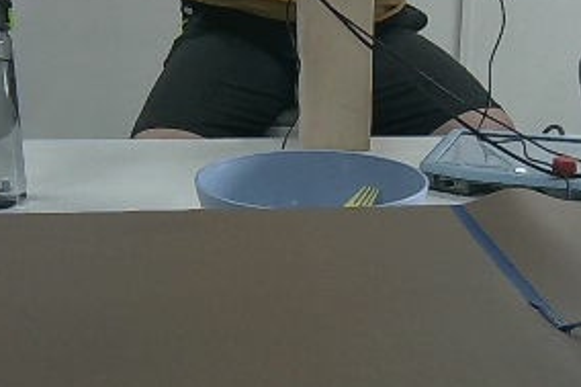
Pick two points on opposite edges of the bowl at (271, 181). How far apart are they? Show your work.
Physical span ~ 19.8 cm
Edge pixels: (195, 179), (426, 179)
Apparent span = 426 - 195 = 231 px
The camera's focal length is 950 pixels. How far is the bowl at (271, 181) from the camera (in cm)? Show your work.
Depth = focal length * physical span / apparent span = 950 * 19.8 / 231 = 81.4 cm
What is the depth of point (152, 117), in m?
1.477
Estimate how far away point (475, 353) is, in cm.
48.2
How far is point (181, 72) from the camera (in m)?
1.534
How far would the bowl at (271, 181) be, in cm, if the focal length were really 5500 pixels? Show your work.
Depth = focal length * physical span / apparent span = 5500 * 19.8 / 231 = 471.4 cm
